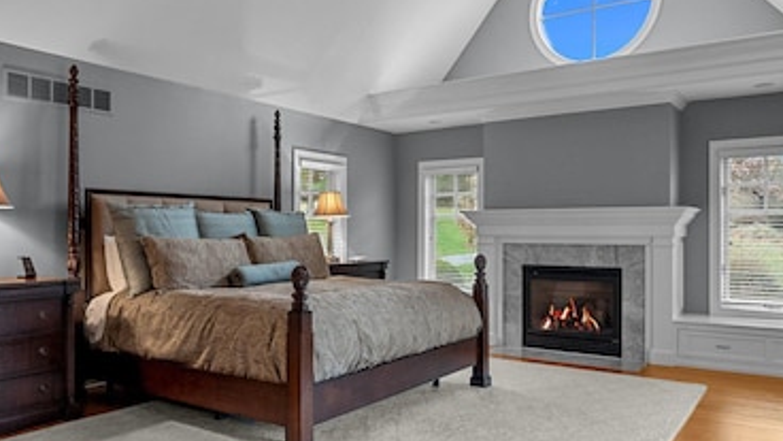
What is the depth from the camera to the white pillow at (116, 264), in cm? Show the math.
Opposite edges: (104, 234), (119, 292)
Real size across the line of sight ≈ 41.6 cm
Size in the image = √((119 - 104)² + (292 - 234)²) = 60 px
Focal length ≈ 670 px
Distance from the camera = focal length · real size / size in the image = 670 · 41.6 / 60 = 464.5 cm
